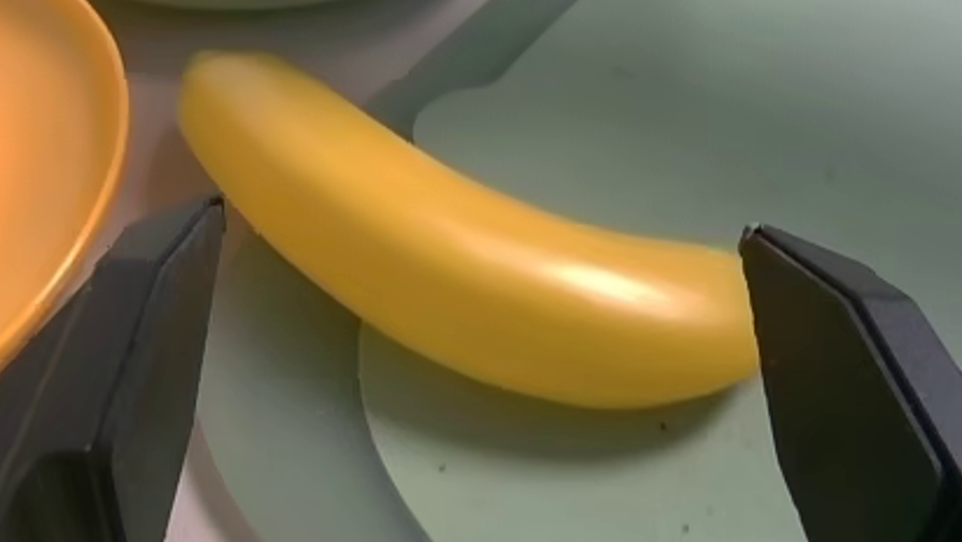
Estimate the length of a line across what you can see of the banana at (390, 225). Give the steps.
Physical size: about 12.9 cm
Edges: (185, 137), (745, 378)
Apparent size = sqrt((745 - 185)^2 + (378 - 137)^2) = 610 px
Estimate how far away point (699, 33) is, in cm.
26.5
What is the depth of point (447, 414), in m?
0.179
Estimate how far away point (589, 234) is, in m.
0.181
